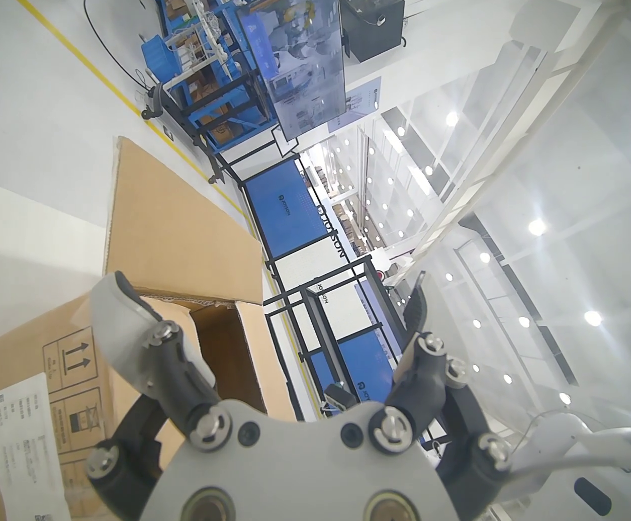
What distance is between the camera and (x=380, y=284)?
1070 millimetres

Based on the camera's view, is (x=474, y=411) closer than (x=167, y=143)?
Yes

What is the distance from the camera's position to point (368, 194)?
614.6 centimetres

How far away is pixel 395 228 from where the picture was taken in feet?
20.104

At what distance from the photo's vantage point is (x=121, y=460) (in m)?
0.059

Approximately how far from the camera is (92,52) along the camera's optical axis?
147.5cm

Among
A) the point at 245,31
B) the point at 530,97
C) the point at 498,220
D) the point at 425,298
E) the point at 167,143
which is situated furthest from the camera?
the point at 498,220

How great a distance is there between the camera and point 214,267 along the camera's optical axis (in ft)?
0.920

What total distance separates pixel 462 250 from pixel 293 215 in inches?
155.72

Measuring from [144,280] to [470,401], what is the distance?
214 millimetres

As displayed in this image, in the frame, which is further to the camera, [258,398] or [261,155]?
[261,155]

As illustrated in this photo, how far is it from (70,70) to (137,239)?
200.6 centimetres

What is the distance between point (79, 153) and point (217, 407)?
166.8 centimetres

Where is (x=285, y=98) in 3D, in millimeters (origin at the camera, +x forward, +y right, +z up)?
(2400, -303, 1634)

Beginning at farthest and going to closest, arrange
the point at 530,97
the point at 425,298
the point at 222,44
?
the point at 530,97 → the point at 222,44 → the point at 425,298

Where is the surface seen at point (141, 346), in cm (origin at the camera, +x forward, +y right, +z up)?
(7.4, -5.8, -2.9)

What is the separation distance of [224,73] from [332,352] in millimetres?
3152

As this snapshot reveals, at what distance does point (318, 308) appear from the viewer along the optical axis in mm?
1366

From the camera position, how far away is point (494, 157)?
3981 millimetres

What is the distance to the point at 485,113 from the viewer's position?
3.858 meters

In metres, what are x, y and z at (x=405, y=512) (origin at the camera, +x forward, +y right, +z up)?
(0.045, 0.018, -0.051)

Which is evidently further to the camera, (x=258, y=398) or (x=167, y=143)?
(x=167, y=143)

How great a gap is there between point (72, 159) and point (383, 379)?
329.1 centimetres
